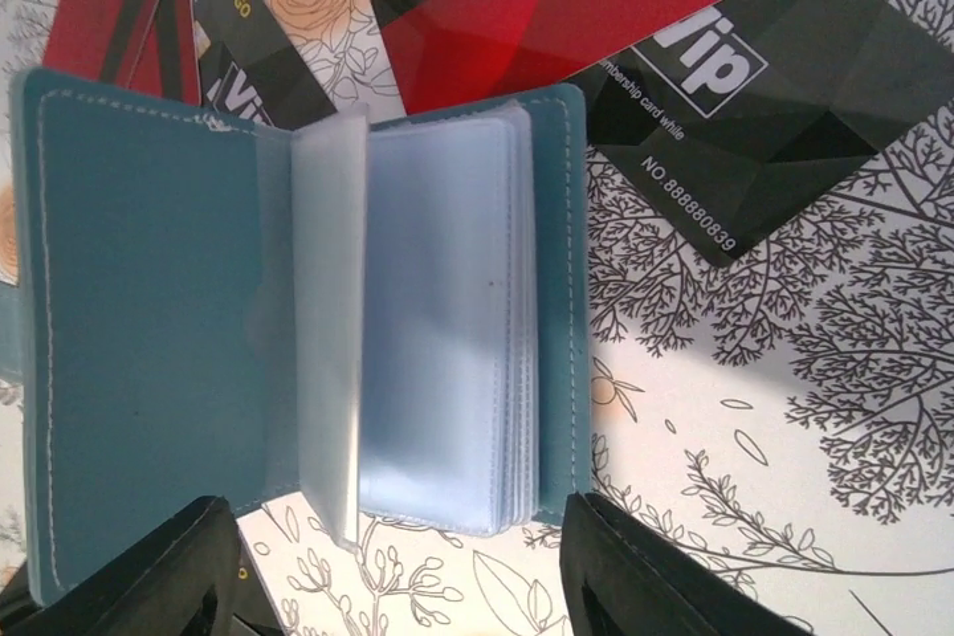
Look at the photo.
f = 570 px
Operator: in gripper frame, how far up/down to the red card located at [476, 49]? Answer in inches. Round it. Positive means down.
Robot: -3
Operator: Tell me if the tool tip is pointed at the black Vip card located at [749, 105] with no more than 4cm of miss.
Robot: No
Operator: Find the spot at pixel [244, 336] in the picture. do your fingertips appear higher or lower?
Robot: Lower
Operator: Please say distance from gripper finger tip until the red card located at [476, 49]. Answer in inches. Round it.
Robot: 5
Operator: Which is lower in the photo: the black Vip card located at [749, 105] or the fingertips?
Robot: The fingertips
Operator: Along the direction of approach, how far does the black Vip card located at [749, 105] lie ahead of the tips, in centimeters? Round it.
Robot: 6
